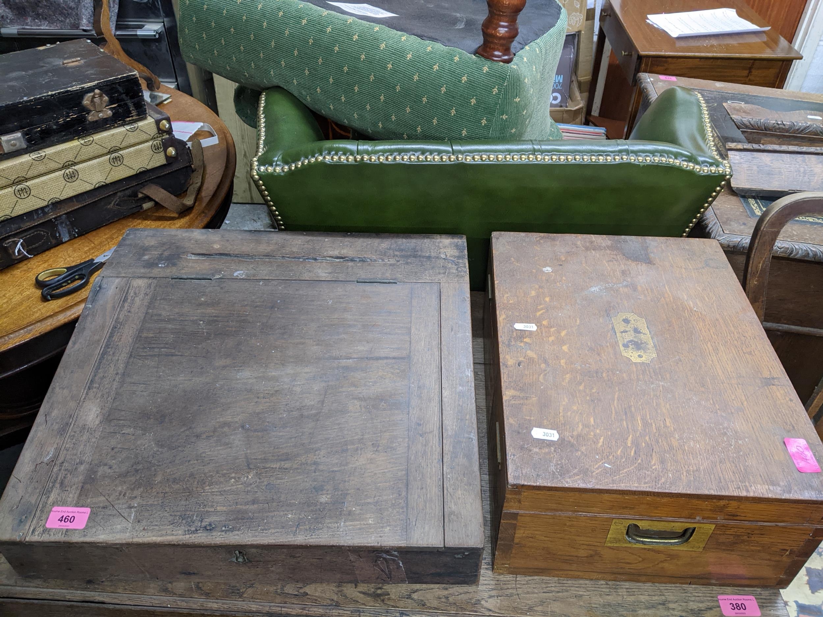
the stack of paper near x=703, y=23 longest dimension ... 31 cm.
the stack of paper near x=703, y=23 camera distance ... 209 cm.
